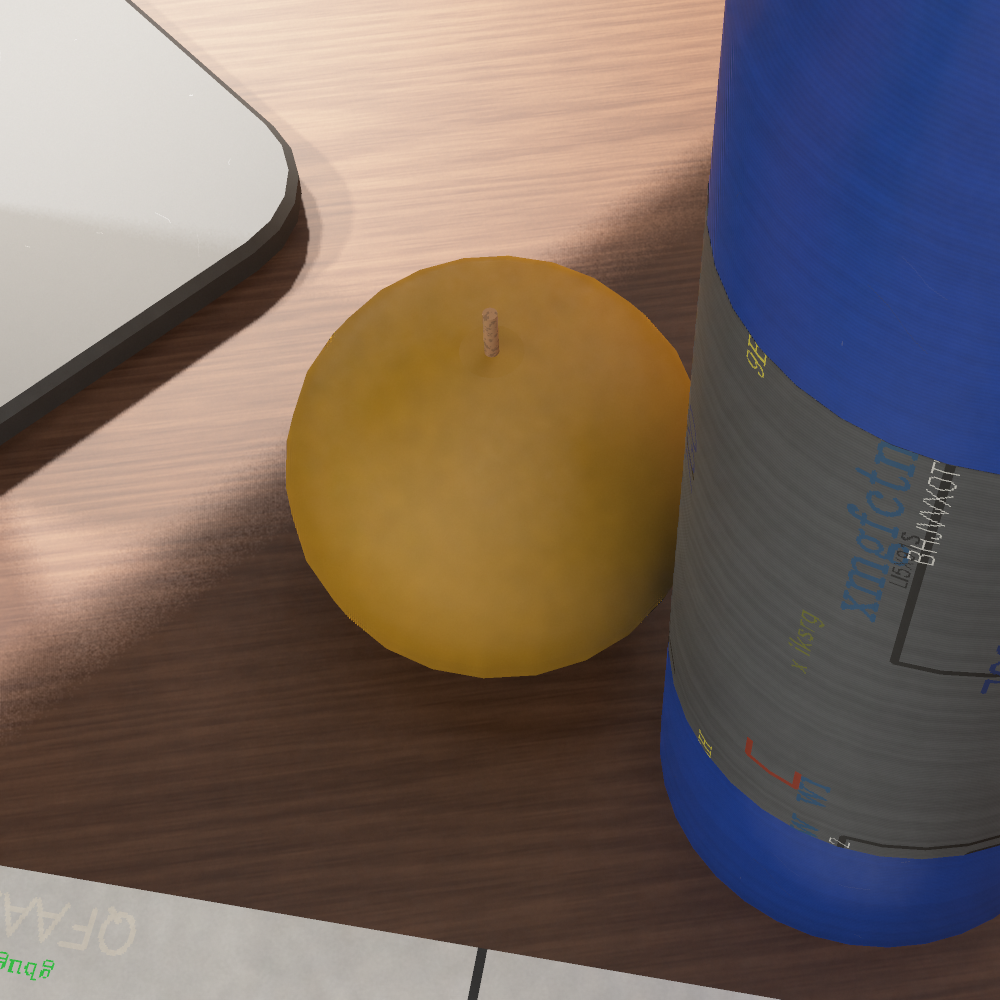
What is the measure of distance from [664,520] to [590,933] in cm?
7.5

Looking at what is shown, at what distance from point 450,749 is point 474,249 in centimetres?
11.9

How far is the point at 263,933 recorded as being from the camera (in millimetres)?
360

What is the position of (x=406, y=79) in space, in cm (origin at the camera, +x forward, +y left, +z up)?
(46.9, 2.1, 9.7)

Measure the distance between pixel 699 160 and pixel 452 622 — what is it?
6.11 inches

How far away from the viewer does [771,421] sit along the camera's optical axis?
0.25 meters

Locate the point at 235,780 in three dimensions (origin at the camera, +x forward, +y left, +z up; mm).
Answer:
(376, 49, -52)

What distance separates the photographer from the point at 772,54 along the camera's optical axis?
8.26 inches

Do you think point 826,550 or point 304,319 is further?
point 304,319

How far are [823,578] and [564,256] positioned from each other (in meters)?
0.19

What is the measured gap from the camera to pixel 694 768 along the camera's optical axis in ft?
1.13

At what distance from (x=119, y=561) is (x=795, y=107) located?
227 mm

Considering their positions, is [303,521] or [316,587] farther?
[316,587]

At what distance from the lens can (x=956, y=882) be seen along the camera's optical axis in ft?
1.09

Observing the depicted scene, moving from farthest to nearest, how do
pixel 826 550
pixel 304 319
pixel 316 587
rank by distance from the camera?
pixel 304 319, pixel 316 587, pixel 826 550

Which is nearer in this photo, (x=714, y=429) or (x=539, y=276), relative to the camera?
(x=714, y=429)

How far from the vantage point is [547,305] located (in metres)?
0.35

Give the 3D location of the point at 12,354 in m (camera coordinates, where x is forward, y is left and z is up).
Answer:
(0.417, 0.100, 0.030)

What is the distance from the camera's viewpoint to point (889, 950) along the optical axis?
35.5 centimetres

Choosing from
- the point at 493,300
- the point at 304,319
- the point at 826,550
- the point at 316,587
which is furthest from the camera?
the point at 304,319

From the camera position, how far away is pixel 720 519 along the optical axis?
0.28 metres

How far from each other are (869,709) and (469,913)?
0.11 metres

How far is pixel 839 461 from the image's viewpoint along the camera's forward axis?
0.789ft
